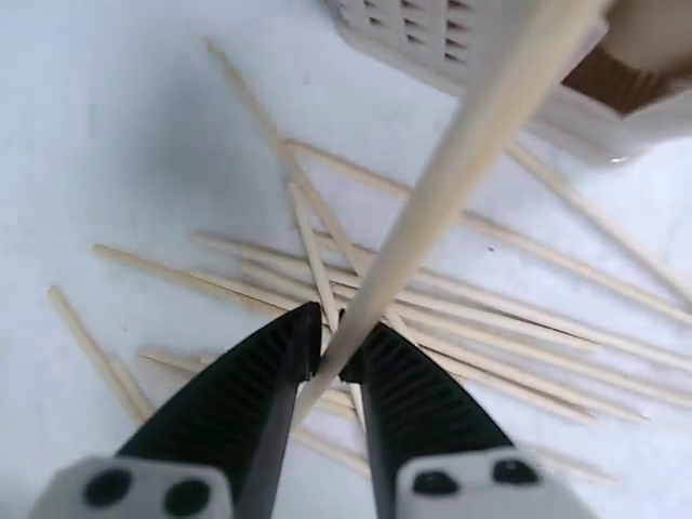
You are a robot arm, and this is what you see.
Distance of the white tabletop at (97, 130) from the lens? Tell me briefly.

24.7 centimetres.

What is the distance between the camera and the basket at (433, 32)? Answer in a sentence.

I'd say 17.2 centimetres.

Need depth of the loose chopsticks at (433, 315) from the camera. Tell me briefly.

Approximately 22.8 centimetres.

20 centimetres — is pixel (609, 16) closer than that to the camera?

Yes

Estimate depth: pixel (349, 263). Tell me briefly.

About 23.3 centimetres.

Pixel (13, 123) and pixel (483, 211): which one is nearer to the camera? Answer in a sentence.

It's pixel (483, 211).

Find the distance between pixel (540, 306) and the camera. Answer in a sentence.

The camera is 22.0 centimetres from pixel (540, 306).

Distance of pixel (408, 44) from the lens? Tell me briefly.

Around 20.1 centimetres.

